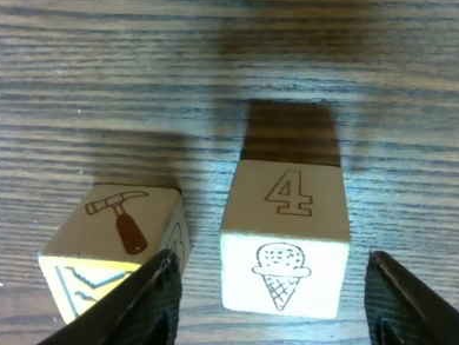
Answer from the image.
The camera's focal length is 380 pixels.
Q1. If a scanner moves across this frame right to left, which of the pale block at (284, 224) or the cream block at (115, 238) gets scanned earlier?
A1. The pale block

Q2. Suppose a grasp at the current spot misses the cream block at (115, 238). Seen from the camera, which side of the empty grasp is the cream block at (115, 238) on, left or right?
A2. Left

